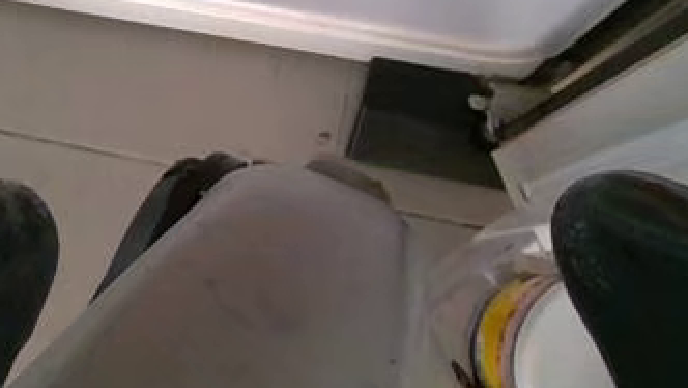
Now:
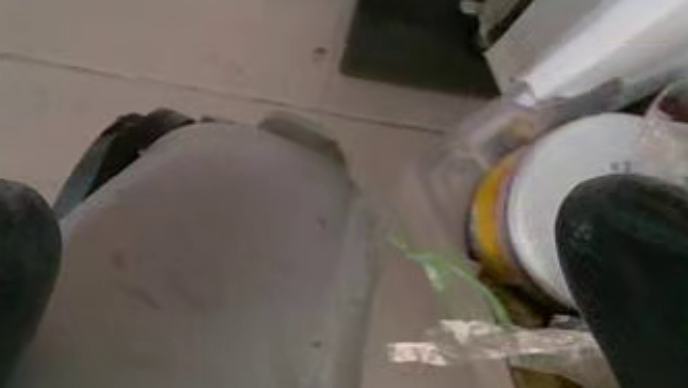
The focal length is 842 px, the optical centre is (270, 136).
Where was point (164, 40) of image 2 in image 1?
[169, 121]
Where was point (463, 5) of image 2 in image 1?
[471, 100]
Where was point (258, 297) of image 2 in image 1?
moved
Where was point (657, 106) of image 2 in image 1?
hidden
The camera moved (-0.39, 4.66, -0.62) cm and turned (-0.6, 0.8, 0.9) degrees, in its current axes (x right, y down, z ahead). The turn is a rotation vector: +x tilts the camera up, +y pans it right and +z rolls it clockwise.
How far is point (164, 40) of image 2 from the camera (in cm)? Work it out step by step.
In image 1: (169, 121)
Lens distortion: small
Without the rotation = (169, 121) rotated by (0.6, -0.8, -0.9) degrees = (157, 114)
Shift in y = 114 - 40 = 74 px
Pixels from centre = 114 - 136 = -22 px
Depth = (focal length * move down - pixels from centre * move ahead) / shift = (842 * 4.66 - (-22) * (-0.62)) / 74 = (3923.72 - 13.64) / 74 = 3910.08 / 74 = 52.8 cm
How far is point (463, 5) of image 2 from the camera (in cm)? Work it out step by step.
In image 1: (471, 100)
Lens distortion: small
Without the rotation = (471, 100) rotated by (0.6, -0.8, -0.9) degrees = (458, 88)
Shift in y = 88 - 5 = 83 px
Pixels from centre = 88 - 136 = -48 px
Depth = (focal length * move down - pixels from centre * move ahead) / shift = (842 * 4.66 - (-48) * (-0.62)) / 83 = (3923.72 - 29.76) / 83 = 3893.96 / 83 = 46.9 cm
